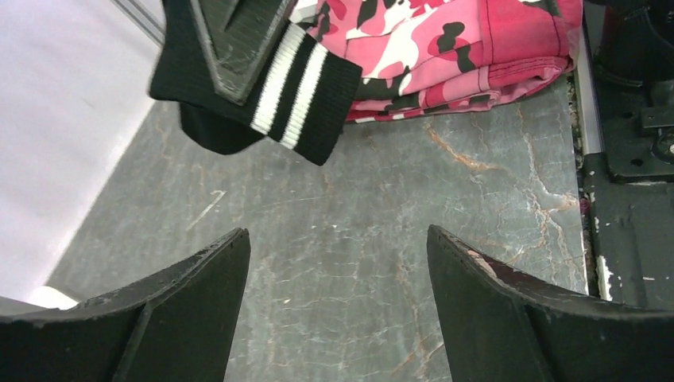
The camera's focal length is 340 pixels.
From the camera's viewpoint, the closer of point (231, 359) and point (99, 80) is point (231, 359).
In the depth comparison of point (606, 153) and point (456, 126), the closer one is point (606, 153).
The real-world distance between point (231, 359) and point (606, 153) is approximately 33.8 centimetres.
